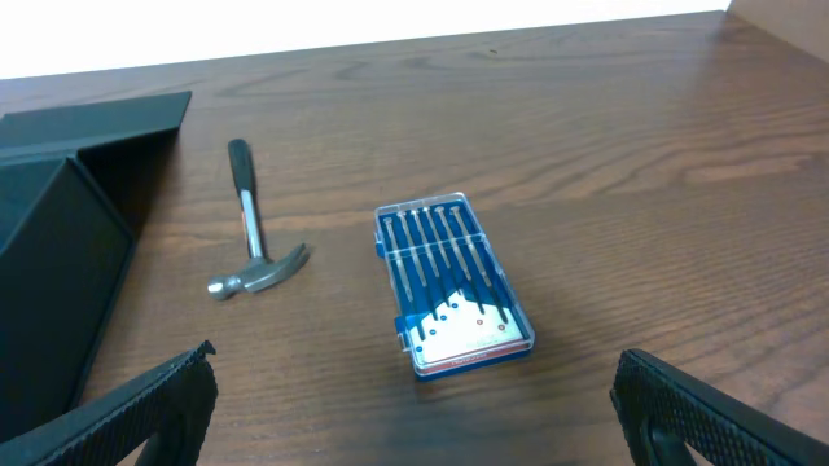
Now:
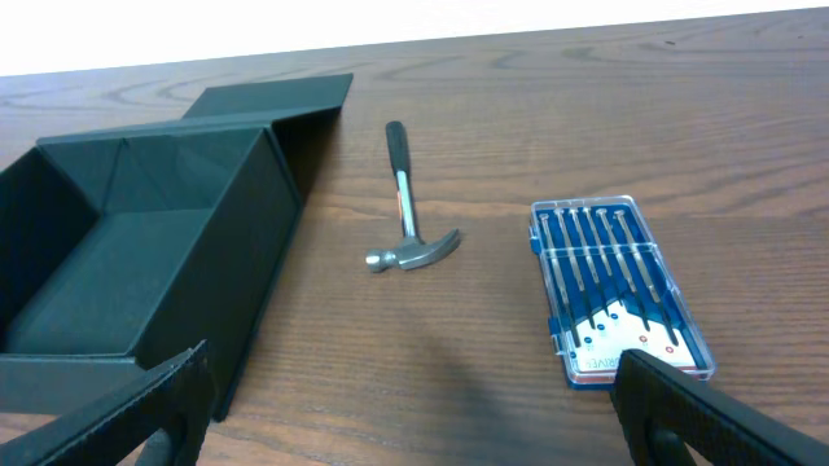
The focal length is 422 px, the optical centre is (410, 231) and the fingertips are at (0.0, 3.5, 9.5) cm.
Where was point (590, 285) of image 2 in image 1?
[431, 280]
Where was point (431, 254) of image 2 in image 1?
[279, 272]
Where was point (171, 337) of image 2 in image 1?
out of view
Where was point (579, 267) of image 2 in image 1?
[421, 264]
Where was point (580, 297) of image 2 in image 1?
[423, 292]
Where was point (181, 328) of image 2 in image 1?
out of view
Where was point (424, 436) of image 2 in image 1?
[279, 462]
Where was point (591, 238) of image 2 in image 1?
[431, 236]
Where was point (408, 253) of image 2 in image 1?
[254, 274]
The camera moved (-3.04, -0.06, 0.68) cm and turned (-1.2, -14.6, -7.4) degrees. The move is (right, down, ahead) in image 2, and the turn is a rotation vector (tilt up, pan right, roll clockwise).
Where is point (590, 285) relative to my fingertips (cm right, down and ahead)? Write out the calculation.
Match in image 1: (431, 280)
Lens distortion: small
Corrected for the turn = (431, 280) rotated by (1.2, 14.6, 7.4) degrees = (536, 283)
Disparity in x = 536 - 590 = -54 px
Pixels from centre = 536 - 410 = 126 px
Depth = (focal length × move right - pixels from centre × move ahead) / disparity = (422 × (-3.04) - 126 × 0.68) / (-54) = (-1282.88 - 85.68) / (-54) = -1368.56 / (-54) = 25.3 cm
Right of the camera = (x - centre x) × depth / focal length = (590 - 410) × 25.3 / 422 = 10.8 cm
Down from the camera = (y - centre y) × depth / focal length = (285 - 231) × 25.3 / 422 = 3.2 cm
Offset = (right, down, depth) - fingertips = (10.8, 3.2, 25.3) - (0.0, 3.5, 9.5) = (10.8, -0.3, 15.8) cm
Is that point where the fingertips would close? no
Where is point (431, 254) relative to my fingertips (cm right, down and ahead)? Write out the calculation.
Match in image 1: (279, 272)
Lens distortion: small
Corrected for the turn = (279, 272) rotated by (1.2, 14.6, 7.4) degrees = (387, 252)
Disparity in x = 387 - 431 = -44 px
Pixels from centre = 387 - 410 = -23 px
Depth = (focal length × move right - pixels from centre × move ahead) / disparity = (422 × (-3.04) - (-23) × 0.68) / (-44) = (-1282.88 - (-15.64)) / (-44) = -1267.24 / (-44) = 28.8 cm
Right of the camera = (x - centre x) × depth / focal length = (431 - 410) × 28.8 / 422 = 1.4 cm
Down from the camera = (y - centre y) × depth / focal length = (254 - 231) × 28.8 / 422 = 1.6 cm
Offset = (right, down, depth) - fingertips = (1.4, 1.6, 28.8) - (0.0, 3.5, 9.5) = (1.4, -1.9, 19.3) cm
Is that point where the fingertips would close? no
